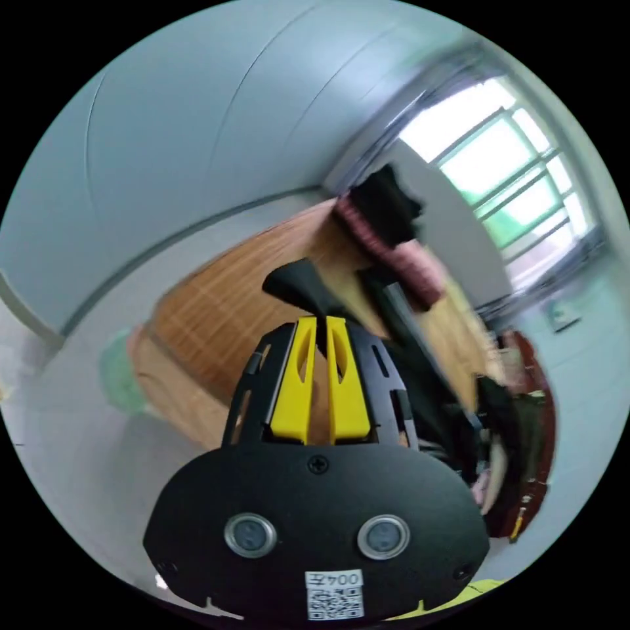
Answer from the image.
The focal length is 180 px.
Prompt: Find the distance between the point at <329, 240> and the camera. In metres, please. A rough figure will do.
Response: Measured from the camera, the point at <329, 240> is 0.6 meters away.

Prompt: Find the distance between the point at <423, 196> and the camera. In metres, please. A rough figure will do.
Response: Measured from the camera, the point at <423, 196> is 1.8 meters away.

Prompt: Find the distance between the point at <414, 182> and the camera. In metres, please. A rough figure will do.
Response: Measured from the camera, the point at <414, 182> is 1.8 meters away.

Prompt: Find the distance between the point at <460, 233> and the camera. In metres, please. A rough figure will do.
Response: Measured from the camera, the point at <460, 233> is 1.9 meters away.

